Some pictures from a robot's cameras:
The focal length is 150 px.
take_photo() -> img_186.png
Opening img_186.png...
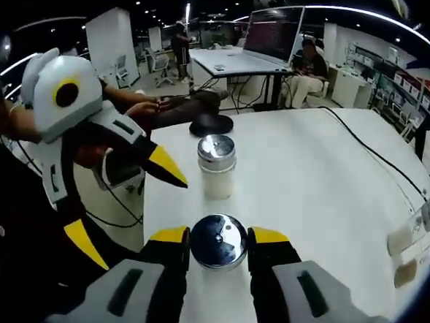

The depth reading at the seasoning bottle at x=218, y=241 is 10.1 cm.
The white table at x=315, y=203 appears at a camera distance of 20.3 cm.
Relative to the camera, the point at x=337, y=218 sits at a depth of 17.7 cm.
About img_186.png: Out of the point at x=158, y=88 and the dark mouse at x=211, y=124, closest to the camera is the dark mouse at x=211, y=124.
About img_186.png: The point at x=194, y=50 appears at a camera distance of 231.4 cm.
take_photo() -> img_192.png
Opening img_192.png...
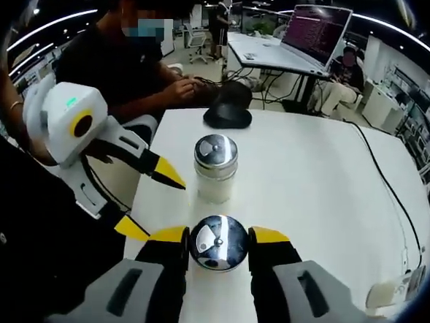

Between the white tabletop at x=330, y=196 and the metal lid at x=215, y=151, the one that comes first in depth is the metal lid.
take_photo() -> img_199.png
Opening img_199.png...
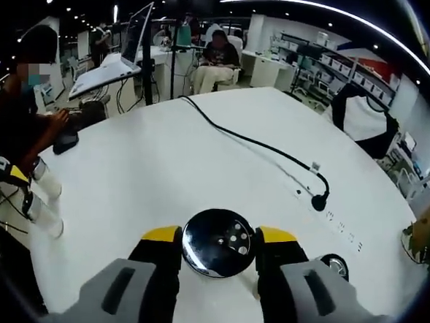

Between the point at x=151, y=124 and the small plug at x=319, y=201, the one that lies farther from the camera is the point at x=151, y=124.
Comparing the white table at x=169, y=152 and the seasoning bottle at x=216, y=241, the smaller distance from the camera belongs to the seasoning bottle.
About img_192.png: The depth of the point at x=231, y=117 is 30.3 cm.
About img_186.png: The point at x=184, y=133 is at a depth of 35.3 cm.
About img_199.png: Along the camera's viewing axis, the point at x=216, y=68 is 163.9 cm out.
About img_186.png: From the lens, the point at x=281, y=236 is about 8.4 cm away.
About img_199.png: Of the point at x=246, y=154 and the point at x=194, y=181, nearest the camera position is the point at x=194, y=181.
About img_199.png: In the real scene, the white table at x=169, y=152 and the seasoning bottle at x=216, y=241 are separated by 25.2 cm, point to point.
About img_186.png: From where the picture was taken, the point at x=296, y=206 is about 20.5 cm away.
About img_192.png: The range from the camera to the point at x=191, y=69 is 261.3 cm.
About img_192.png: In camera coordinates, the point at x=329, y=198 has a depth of 20.5 cm.
